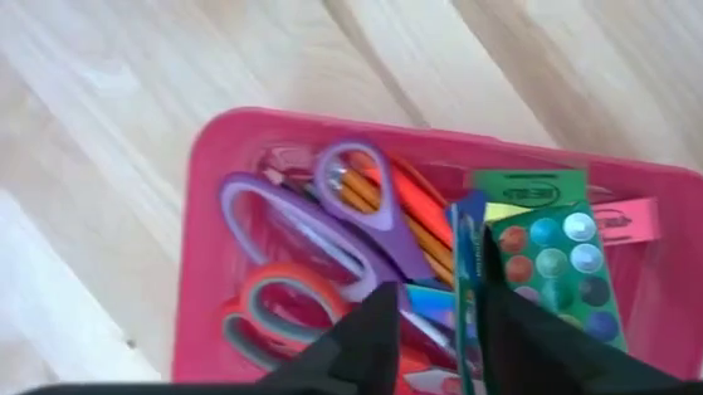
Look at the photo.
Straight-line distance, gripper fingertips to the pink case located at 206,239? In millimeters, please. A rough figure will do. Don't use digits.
One hundred nineteen millimetres
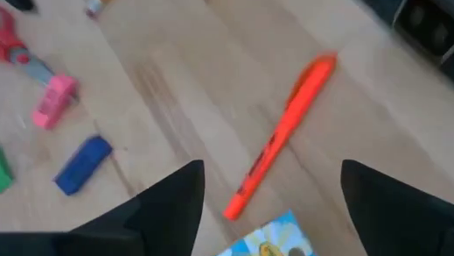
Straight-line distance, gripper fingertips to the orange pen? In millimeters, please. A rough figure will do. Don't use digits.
Eighty-six millimetres
